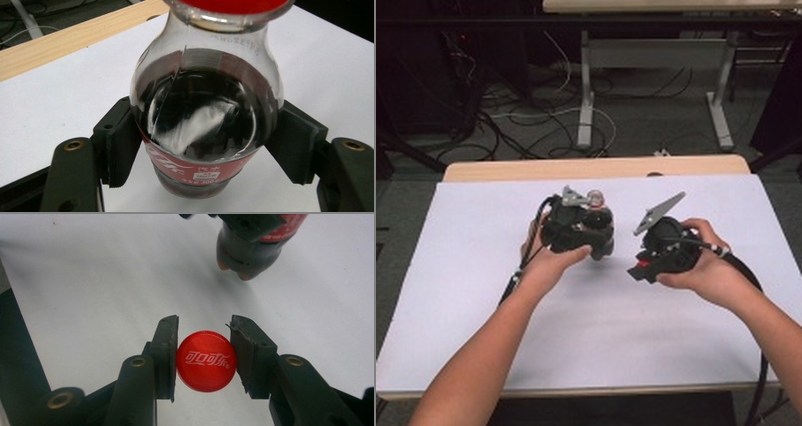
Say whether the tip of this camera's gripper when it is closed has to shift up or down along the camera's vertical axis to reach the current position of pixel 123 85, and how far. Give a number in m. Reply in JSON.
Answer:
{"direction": "up", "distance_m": 0.035}

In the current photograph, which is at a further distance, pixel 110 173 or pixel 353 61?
pixel 353 61

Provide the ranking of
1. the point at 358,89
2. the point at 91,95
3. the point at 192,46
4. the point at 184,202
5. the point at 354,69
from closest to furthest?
the point at 192,46 → the point at 184,202 → the point at 91,95 → the point at 358,89 → the point at 354,69

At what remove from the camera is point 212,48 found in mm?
60

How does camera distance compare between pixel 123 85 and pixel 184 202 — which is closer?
pixel 184 202

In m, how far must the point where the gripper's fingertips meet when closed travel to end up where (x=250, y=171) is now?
0.12

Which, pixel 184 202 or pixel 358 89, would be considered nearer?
pixel 184 202

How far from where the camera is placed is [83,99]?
23.5 centimetres

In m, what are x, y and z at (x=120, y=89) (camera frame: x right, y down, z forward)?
(-0.086, -0.021, 0.246)

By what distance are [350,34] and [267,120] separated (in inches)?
16.01

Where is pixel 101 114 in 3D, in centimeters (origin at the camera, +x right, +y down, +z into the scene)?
(-10.0, 1.0, 22.4)

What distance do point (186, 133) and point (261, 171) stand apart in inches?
6.47

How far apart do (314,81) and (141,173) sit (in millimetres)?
266

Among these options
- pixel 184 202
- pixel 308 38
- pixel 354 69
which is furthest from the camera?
pixel 308 38

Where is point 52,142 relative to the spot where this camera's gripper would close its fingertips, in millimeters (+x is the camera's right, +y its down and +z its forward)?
(-153, 31, 88)

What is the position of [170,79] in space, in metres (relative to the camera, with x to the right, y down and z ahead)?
(-0.006, -0.009, 0.068)

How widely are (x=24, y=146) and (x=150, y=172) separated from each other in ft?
0.44

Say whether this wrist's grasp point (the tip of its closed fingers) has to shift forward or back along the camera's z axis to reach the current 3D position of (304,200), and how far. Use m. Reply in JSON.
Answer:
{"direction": "forward", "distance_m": 0.073}

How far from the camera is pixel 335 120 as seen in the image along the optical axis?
24.1cm

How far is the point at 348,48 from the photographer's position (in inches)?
12.74

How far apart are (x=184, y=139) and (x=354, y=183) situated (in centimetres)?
4.8

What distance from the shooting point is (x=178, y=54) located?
6.5 centimetres

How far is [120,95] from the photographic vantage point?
0.789ft

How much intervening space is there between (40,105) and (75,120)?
0.166ft

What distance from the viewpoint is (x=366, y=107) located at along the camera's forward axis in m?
0.26

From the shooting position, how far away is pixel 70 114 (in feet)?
0.73

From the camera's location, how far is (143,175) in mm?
190
